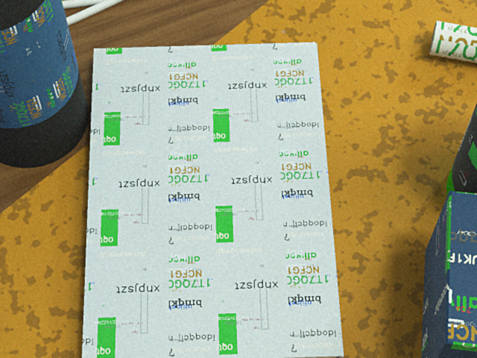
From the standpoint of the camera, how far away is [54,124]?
495 millimetres

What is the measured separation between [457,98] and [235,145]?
0.124 m

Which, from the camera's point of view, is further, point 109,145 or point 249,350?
point 109,145

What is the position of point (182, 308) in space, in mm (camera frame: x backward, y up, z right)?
(-470, -60, -26)

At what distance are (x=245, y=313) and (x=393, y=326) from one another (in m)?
0.071

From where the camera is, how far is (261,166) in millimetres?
505

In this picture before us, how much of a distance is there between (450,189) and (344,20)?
0.119 m

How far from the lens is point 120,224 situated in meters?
0.491

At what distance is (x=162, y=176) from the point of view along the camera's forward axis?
503mm

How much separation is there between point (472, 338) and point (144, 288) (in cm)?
15.4

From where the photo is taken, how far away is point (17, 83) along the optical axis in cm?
45.2

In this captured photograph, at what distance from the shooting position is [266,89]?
1.728 feet

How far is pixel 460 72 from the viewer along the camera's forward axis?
546 mm

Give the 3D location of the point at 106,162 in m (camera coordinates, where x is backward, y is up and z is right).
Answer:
(-0.506, 0.008, -0.066)

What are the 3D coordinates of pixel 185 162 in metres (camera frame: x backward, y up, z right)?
(-0.506, 0.008, -0.026)

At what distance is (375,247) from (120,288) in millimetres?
126

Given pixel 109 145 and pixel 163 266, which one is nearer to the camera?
pixel 163 266

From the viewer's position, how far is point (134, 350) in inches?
18.15

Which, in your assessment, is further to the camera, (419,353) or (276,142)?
(276,142)

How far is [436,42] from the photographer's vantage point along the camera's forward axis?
0.537 metres

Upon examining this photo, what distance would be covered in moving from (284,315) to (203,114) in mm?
115
